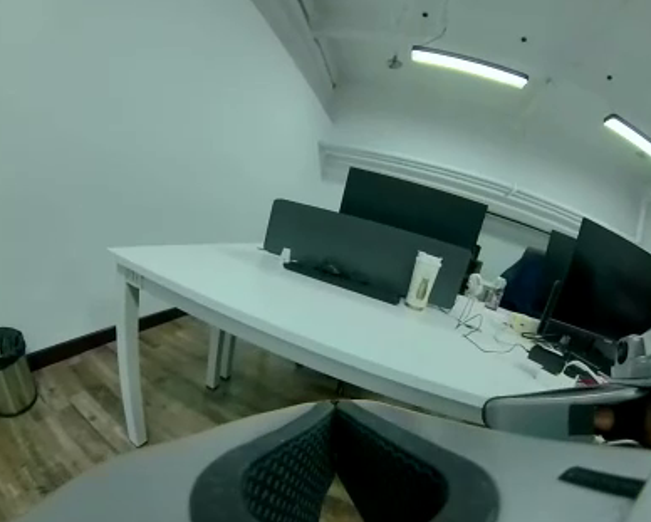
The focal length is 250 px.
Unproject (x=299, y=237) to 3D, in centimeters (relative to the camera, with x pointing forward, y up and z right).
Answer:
(103.9, 9.8, -10.7)

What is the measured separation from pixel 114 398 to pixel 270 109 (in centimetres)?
245.5

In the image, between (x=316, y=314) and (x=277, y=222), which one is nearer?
(x=316, y=314)

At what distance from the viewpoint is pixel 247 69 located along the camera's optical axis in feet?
5.61

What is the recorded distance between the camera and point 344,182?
12.286ft

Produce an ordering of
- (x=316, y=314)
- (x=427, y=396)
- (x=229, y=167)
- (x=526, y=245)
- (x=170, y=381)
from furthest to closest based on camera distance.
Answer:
(x=526, y=245) → (x=229, y=167) → (x=170, y=381) → (x=316, y=314) → (x=427, y=396)

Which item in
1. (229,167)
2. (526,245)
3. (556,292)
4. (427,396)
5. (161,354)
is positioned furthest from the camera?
(526,245)

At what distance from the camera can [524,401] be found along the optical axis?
12.3 centimetres

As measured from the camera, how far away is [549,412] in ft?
0.35

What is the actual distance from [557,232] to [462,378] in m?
0.96

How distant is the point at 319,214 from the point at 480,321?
778mm

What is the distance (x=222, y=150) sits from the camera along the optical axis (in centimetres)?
174.9

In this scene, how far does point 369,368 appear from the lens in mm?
409

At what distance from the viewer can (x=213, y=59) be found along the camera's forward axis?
1384 millimetres

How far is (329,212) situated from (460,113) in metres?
3.39

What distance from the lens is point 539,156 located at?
2.79 meters

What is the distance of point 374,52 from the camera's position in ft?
9.18

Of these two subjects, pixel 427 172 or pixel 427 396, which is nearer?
pixel 427 396

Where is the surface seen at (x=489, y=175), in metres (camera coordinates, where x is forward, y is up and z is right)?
(3.035, 1.200, 2.213)

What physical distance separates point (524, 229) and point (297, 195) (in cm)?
329.9

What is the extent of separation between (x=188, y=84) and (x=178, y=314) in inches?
61.90

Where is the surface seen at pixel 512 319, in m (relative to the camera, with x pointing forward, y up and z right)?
(0.932, -0.244, 0.815)

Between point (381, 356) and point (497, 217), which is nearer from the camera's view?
point (381, 356)
